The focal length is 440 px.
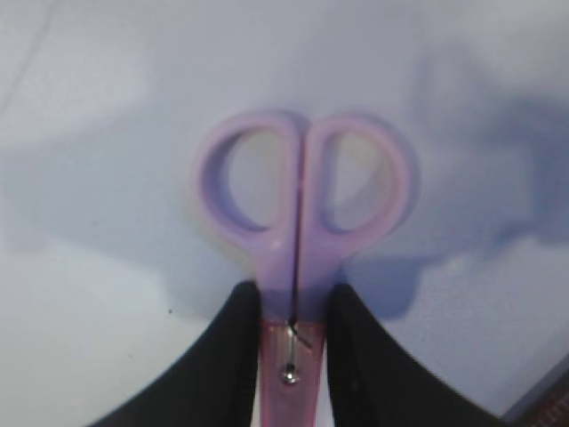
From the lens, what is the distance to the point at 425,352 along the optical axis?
0.12m

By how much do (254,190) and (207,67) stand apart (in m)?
0.03

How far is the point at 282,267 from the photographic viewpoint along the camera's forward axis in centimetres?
10.7

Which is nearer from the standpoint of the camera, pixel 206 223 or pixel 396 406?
pixel 396 406

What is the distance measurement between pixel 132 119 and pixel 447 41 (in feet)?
0.23

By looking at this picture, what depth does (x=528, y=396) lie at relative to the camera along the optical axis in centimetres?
12.1

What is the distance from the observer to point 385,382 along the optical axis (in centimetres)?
7.4

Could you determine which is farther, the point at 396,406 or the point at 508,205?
the point at 508,205

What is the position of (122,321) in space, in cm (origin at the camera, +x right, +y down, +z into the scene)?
(-4.3, 3.2, 11.6)

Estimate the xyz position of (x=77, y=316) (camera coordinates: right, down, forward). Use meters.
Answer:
(-0.054, 0.031, 0.116)

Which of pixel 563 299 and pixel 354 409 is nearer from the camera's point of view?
pixel 354 409

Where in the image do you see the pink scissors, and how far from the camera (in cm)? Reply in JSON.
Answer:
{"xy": [298, 221], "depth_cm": 10.5}

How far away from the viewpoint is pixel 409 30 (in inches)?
3.69

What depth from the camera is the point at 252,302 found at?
0.346 feet

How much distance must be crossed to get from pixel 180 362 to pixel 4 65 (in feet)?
0.25

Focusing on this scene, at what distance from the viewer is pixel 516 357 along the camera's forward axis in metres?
0.12

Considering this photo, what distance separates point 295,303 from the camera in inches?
4.34

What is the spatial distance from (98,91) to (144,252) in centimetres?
4.0
